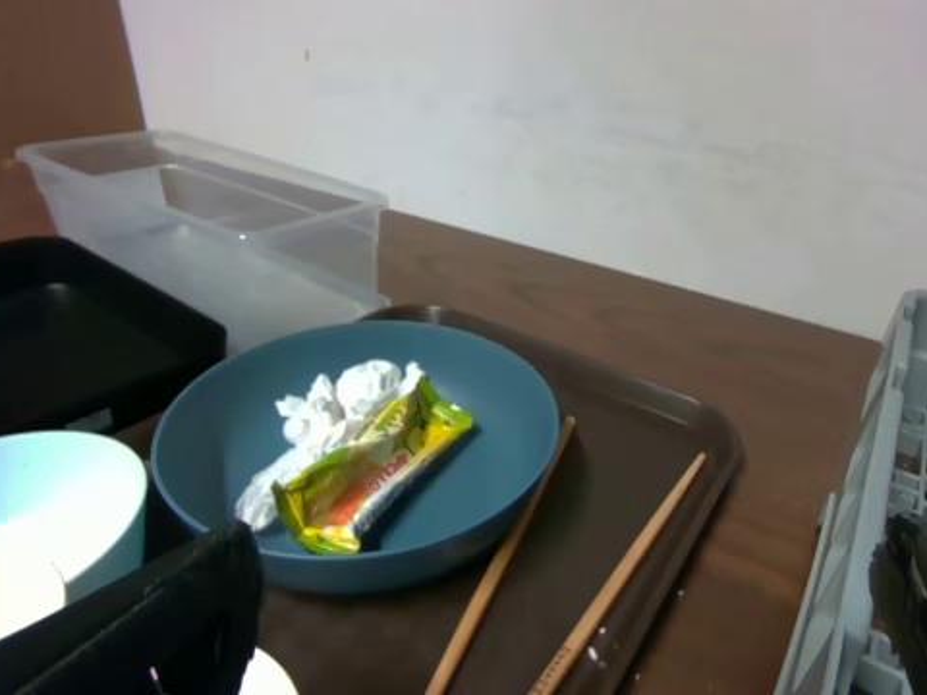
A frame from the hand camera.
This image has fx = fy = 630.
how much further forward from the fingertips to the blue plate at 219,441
8.3 inches.
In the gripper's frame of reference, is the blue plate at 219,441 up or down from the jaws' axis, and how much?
4.6 inches down.
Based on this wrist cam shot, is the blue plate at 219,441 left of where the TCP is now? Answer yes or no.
Yes.
